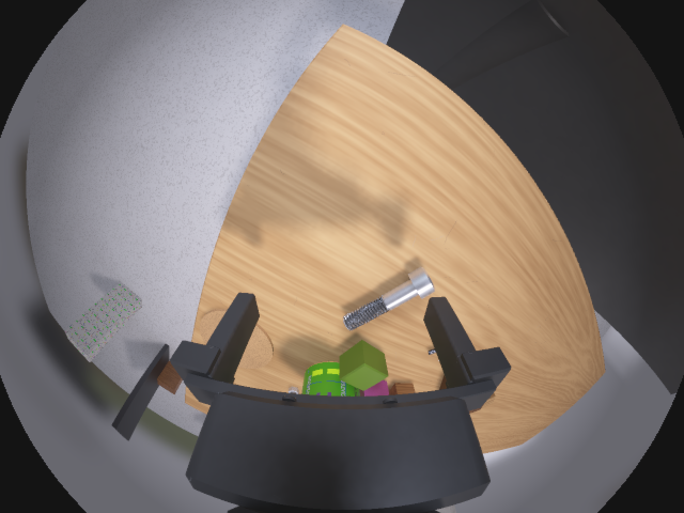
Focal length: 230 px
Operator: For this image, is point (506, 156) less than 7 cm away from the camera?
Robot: No
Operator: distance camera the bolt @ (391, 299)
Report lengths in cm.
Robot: Seen from the camera, the bolt @ (391, 299) lies at a depth of 18 cm.
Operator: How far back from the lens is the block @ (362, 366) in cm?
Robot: By my estimate, the block @ (362, 366) is 19 cm from the camera.
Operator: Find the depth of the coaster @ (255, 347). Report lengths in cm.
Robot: Seen from the camera, the coaster @ (255, 347) lies at a depth of 23 cm.
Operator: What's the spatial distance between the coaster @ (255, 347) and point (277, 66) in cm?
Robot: A straight line from the coaster @ (255, 347) to point (277, 66) would be 110 cm long.
